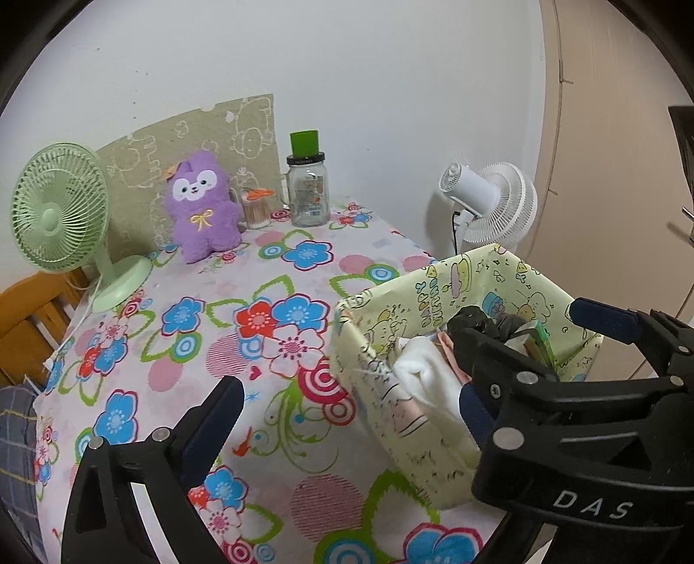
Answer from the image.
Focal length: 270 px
Is the point at 356,335 nearer to the camera than the packed fabric bin at 382,330, or the other way round? point at 356,335
Is the point at 224,116 nearer to the camera than the point at 411,109, or the other way round? point at 224,116
Is the point at 206,123 nearer to the camera than the point at 198,437, or the other way round? point at 198,437
Is the point at 224,374 nearer to the camera than the point at 263,103, or the other way round? point at 224,374
Could you work out the distance between the point at 356,335 and the packed fabric bin at 382,330 in inches? 2.3
